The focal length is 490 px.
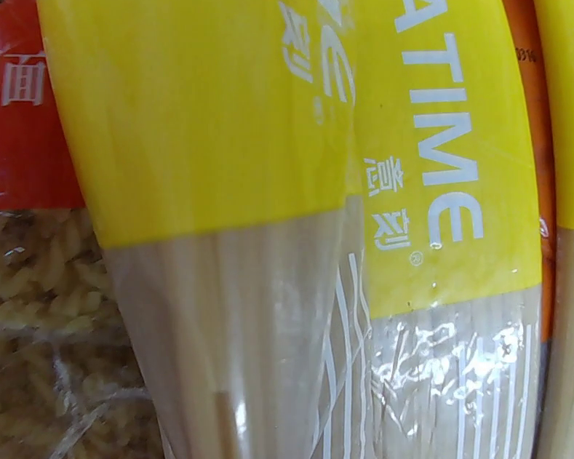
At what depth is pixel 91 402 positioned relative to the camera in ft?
0.33

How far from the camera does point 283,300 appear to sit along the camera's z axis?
0.06 m

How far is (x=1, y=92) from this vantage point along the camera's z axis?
0.09 meters

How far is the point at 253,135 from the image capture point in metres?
0.06

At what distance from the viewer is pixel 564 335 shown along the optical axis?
0.441 feet

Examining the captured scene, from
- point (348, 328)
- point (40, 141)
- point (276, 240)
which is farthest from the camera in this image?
point (348, 328)

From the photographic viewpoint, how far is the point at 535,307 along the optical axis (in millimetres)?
126

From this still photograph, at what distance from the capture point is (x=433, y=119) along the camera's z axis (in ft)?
0.38

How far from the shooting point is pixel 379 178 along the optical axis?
113mm

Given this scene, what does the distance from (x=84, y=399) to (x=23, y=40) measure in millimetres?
82

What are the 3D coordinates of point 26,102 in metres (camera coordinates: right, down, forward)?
(-0.053, -0.028, 0.088)

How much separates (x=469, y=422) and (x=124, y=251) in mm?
107

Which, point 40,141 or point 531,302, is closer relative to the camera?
point 40,141

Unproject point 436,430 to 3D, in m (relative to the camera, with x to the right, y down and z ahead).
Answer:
(0.042, 0.053, 0.121)

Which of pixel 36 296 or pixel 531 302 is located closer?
pixel 36 296

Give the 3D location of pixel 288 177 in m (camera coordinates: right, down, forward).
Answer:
(0.000, -0.007, 0.065)

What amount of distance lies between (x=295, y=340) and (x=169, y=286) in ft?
0.06

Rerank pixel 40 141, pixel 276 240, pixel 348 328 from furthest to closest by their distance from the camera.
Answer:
pixel 348 328, pixel 40 141, pixel 276 240

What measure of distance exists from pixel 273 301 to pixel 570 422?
0.439 feet

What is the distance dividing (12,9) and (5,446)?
9.8cm

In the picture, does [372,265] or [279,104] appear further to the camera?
[372,265]

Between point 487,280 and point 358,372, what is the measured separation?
1.65 inches

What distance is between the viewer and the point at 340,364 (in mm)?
111
